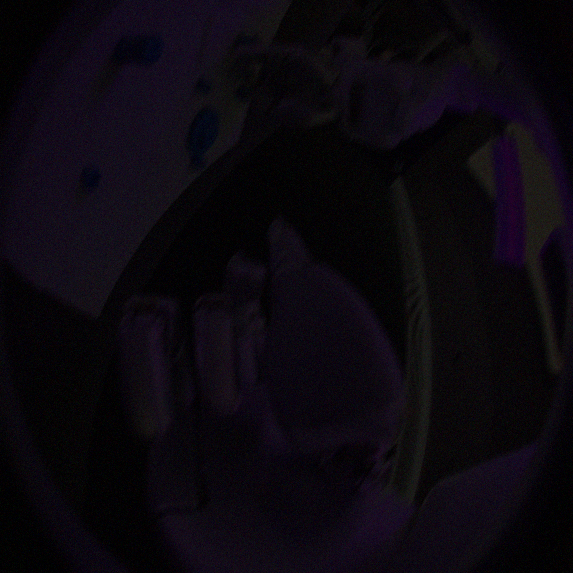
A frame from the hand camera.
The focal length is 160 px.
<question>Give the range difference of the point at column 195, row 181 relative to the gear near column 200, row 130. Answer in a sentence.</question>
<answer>Seen from the camera, the point at column 195, row 181 lies further off than the gear near column 200, row 130 by about 4.0 inches.</answer>
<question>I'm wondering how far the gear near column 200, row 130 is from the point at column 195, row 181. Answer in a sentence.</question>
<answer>The direct distance between the point at column 195, row 181 and the gear near column 200, row 130 works out to 4.6 inches.</answer>
